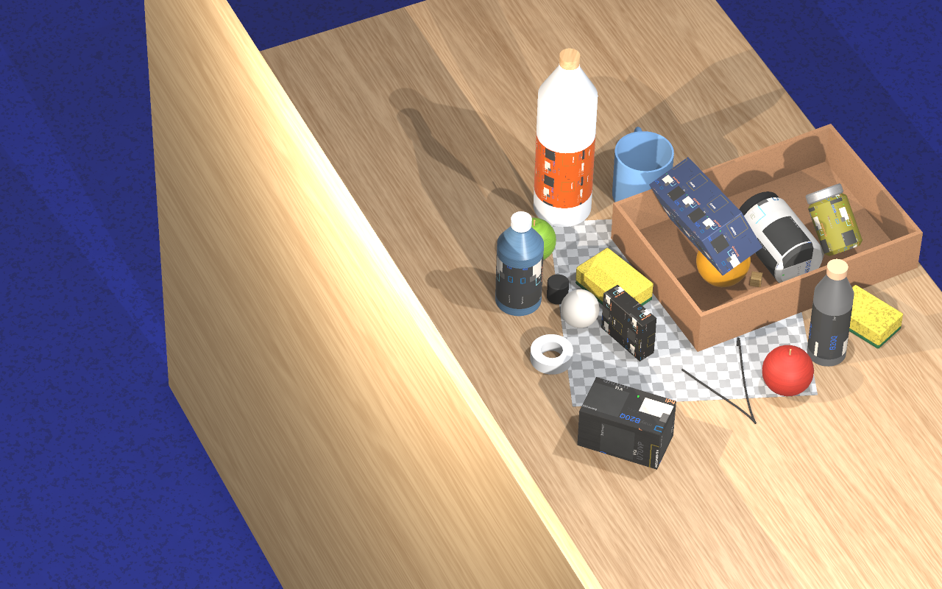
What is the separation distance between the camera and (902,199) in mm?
6563

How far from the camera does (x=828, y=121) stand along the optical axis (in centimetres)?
669.8

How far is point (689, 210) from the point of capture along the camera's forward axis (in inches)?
209.65

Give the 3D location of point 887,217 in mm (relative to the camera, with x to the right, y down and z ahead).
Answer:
(625, -115, 5469)

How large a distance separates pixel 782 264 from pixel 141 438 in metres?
1.307

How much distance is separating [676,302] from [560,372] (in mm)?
203

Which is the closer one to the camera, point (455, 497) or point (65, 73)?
point (455, 497)

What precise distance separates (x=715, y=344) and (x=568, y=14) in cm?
74.4

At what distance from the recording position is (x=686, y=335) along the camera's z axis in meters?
5.343

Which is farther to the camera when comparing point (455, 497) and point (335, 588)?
point (335, 588)

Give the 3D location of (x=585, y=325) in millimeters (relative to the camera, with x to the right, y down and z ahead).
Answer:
(167, 46, 5331)

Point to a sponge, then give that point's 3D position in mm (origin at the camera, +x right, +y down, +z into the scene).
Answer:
(873,318), at (589, 35, 5333)

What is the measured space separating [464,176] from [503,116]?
0.478ft

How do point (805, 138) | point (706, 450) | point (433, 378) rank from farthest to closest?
1. point (805, 138)
2. point (706, 450)
3. point (433, 378)

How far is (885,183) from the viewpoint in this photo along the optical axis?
6.589 m

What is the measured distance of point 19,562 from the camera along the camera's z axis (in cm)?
594.9

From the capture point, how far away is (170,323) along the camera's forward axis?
6.074 meters

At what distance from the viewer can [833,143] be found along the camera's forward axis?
5553 mm

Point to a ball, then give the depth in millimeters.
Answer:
(580, 308), 5314 millimeters
